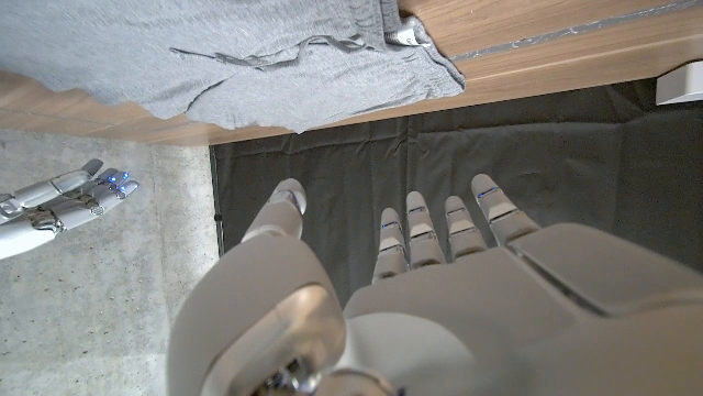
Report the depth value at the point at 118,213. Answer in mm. about 778 millimeters
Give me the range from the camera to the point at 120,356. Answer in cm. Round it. about 79 centimeters
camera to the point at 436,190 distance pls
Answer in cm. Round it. about 60 centimeters
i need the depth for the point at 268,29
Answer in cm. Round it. about 24 centimeters
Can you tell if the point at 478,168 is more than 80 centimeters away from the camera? no
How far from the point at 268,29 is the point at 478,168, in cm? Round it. about 50 centimeters
